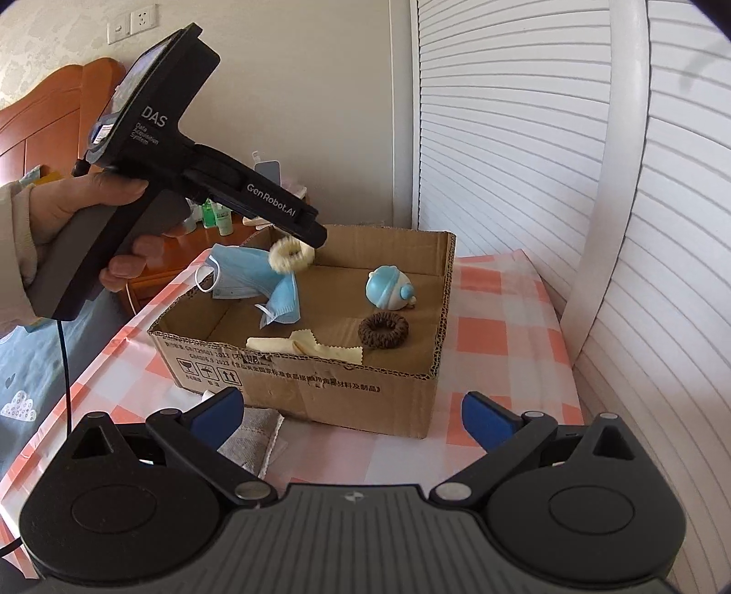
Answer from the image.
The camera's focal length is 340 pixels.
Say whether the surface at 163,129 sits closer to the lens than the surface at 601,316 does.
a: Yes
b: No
a

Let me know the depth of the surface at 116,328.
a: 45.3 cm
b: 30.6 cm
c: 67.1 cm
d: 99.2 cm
c

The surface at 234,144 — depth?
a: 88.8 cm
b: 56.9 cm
a

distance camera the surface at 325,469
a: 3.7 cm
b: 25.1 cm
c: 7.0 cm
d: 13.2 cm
b

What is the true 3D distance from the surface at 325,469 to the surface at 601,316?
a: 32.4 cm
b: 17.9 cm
a

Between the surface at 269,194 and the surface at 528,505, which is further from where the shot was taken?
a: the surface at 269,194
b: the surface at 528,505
a

